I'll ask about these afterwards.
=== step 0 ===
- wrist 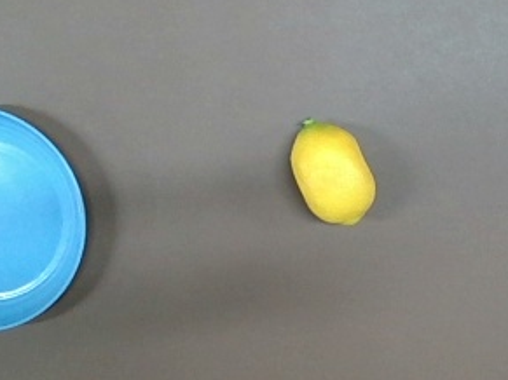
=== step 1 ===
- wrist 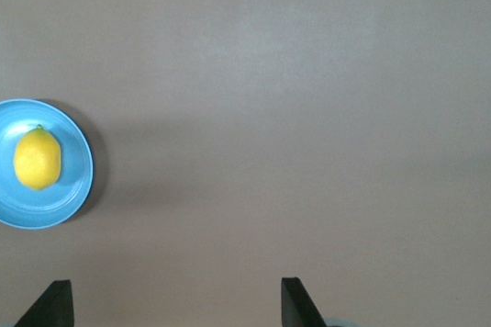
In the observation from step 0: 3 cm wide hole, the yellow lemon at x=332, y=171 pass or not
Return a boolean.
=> false
